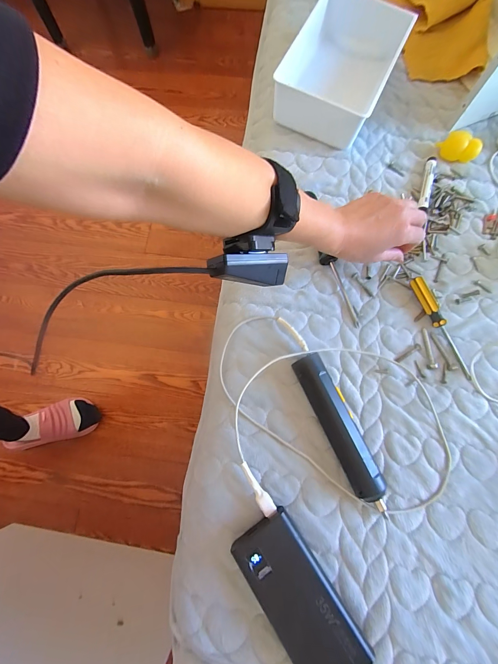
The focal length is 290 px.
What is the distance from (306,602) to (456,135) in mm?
630

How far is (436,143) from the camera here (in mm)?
451

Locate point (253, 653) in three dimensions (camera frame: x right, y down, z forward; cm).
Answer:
(0.4, 30.5, 27.5)

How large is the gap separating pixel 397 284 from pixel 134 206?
1.154ft

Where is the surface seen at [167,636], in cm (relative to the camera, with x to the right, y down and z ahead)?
(-13.4, 50.1, 47.6)

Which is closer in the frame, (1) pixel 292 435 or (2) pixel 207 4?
(1) pixel 292 435

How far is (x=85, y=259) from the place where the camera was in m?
0.897

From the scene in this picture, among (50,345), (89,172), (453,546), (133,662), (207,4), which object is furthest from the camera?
(207,4)

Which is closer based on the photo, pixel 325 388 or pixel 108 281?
pixel 325 388

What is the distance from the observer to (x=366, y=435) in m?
0.340

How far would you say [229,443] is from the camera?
33.3 cm

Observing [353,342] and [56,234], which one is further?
[56,234]

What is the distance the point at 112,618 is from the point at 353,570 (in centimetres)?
45.9

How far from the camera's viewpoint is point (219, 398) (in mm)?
355

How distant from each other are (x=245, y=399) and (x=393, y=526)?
0.208 metres

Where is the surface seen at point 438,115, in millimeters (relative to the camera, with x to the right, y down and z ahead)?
(307, -351, 469)

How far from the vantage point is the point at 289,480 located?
12.62 inches

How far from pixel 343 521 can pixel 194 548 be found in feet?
0.528

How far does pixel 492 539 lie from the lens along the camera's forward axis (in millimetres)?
307

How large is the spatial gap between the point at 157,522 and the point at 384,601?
60.2 centimetres

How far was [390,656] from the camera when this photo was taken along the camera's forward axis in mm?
273

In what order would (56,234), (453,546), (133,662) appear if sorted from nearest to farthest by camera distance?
1. (453,546)
2. (133,662)
3. (56,234)

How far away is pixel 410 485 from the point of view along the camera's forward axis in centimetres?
32.1
